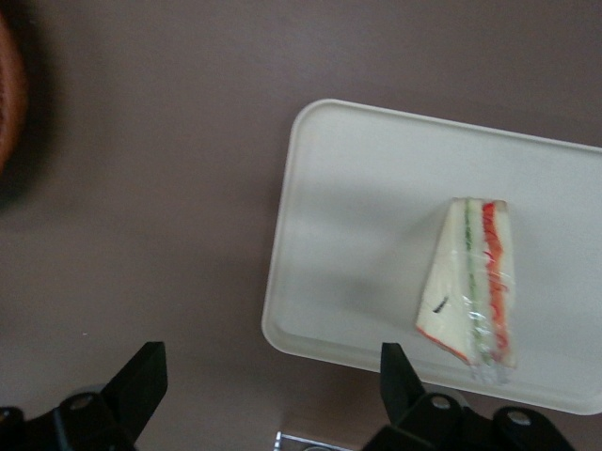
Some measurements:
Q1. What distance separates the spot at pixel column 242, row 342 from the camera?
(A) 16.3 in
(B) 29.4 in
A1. A

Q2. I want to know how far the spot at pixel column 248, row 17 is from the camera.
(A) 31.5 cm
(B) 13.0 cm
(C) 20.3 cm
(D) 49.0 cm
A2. A

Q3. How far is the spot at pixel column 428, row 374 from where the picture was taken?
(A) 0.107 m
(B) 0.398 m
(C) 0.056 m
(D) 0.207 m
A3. B

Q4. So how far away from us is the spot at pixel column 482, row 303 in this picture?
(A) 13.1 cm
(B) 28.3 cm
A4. B

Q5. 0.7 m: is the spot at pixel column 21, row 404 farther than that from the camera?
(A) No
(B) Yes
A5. A

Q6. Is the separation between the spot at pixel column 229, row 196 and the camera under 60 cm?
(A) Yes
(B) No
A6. A

